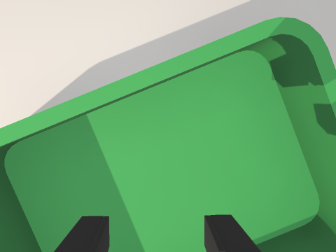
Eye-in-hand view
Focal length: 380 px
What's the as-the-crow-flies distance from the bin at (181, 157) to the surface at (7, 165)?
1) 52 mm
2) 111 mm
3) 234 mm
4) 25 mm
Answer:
2) 111 mm
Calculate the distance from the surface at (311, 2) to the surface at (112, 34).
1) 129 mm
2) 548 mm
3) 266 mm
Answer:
1) 129 mm
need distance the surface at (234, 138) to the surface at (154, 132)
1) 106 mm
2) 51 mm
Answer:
2) 51 mm
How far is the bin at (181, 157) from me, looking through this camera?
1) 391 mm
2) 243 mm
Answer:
2) 243 mm
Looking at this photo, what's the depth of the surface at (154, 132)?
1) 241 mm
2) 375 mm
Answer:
1) 241 mm
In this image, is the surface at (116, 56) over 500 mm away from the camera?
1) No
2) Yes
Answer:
1) No
